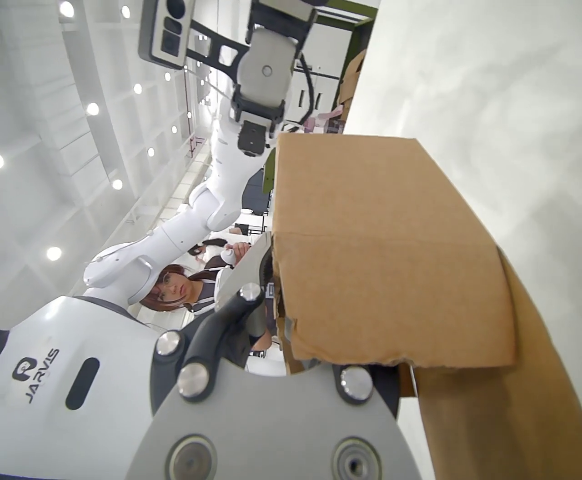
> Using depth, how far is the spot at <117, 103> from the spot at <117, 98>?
0.11 meters.
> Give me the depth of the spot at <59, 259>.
3.78 meters.
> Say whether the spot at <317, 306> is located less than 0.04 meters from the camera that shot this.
No.
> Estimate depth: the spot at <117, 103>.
4.40 meters.
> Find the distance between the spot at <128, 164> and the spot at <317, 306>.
6.42 meters.
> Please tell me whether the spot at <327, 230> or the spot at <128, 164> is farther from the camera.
The spot at <128, 164>.
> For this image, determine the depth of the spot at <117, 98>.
4.35 meters.
